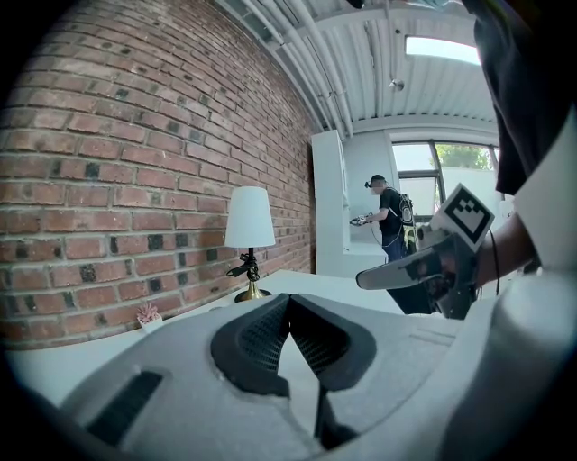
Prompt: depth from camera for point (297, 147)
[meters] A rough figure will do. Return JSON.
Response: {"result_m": 1.1}

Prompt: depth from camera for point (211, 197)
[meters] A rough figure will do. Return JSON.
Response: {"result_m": 0.4}

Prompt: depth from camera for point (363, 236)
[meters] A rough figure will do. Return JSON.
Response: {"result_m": 2.1}

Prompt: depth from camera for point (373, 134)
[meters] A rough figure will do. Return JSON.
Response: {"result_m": 2.0}

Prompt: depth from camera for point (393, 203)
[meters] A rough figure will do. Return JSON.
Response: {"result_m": 1.3}

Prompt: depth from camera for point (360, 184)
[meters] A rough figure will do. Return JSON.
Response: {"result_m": 2.2}

